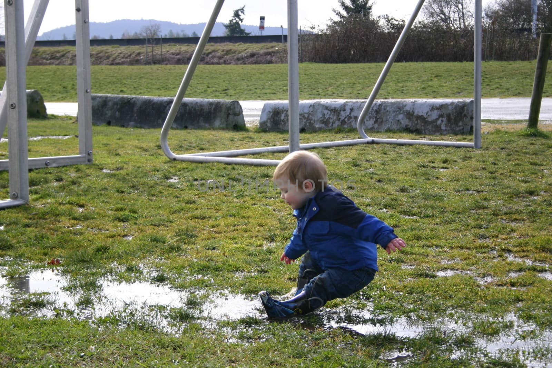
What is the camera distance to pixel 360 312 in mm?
2762

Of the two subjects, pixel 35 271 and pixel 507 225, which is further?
pixel 507 225

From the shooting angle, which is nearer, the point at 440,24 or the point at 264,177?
the point at 264,177

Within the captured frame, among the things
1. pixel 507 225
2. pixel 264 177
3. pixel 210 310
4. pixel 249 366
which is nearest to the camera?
pixel 249 366

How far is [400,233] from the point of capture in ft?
13.4

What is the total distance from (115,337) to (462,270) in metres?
1.90

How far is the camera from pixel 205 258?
142 inches

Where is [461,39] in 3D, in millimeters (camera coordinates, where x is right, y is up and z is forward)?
(5047, 3951, 16297)

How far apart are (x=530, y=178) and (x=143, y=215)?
375cm

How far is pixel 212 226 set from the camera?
4.42 m

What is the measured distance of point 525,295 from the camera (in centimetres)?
286

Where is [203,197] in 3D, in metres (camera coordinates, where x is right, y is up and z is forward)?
(-0.67, -0.12, 5.47)

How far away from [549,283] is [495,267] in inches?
13.3

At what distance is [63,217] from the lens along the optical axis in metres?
4.69

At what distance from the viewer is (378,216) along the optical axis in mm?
4559

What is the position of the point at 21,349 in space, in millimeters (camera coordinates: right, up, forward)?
(-970, -633, 2279)

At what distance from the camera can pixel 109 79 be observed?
98.3 feet

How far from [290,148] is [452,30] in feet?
35.0

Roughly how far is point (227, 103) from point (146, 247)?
843cm

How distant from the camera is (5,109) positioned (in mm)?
5867

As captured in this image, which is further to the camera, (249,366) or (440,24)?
(440,24)

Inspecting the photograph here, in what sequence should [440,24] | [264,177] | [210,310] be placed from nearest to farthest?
1. [210,310]
2. [264,177]
3. [440,24]

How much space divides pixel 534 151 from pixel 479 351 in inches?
238
